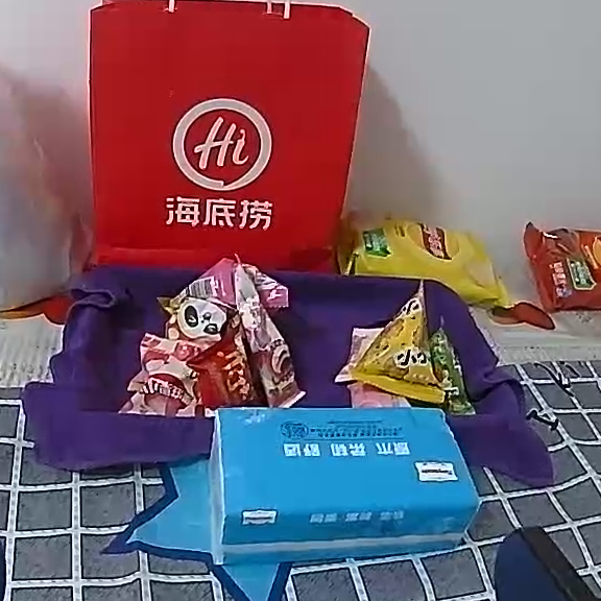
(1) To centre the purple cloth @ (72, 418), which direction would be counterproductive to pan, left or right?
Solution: right
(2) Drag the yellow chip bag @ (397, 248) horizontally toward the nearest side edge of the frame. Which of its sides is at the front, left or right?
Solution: right
